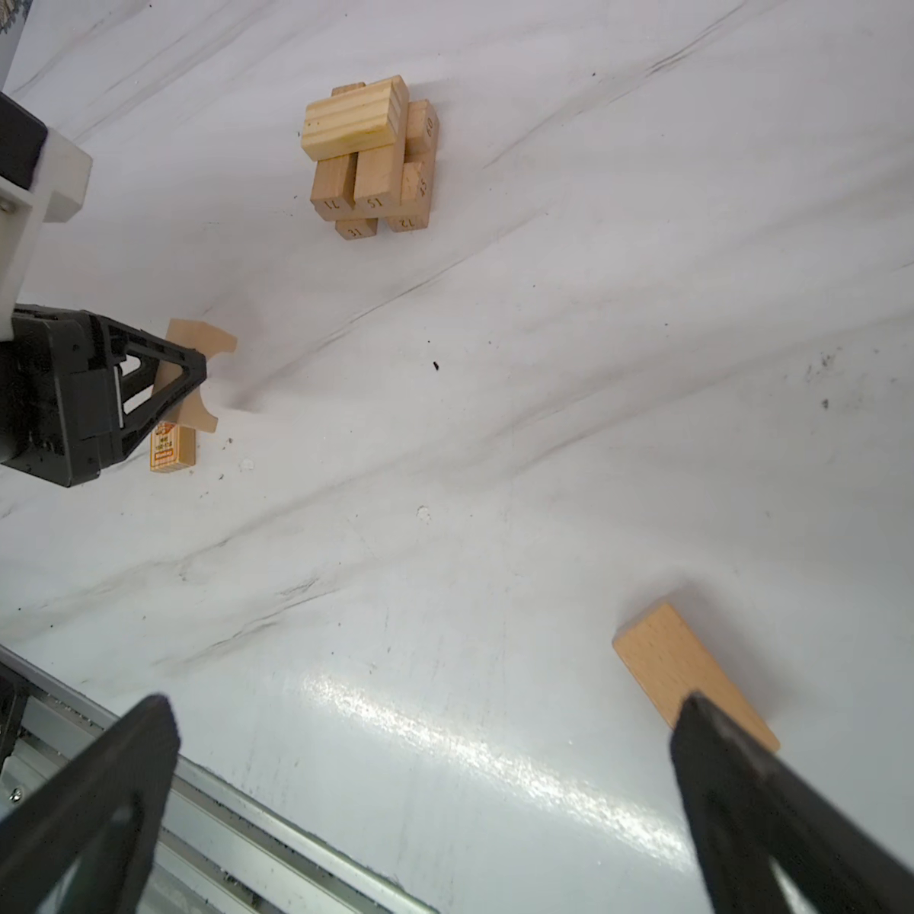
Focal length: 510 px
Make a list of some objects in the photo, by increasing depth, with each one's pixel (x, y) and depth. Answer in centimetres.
1. wooden block: [659, 650]; 20.9 cm
2. wooden block: [372, 116]; 29.2 cm
3. wooden block: [378, 180]; 30.0 cm
4. wooden block: [332, 193]; 31.3 cm
5. wooden block: [421, 122]; 31.6 cm
6. wooden block: [352, 228]; 34.3 cm

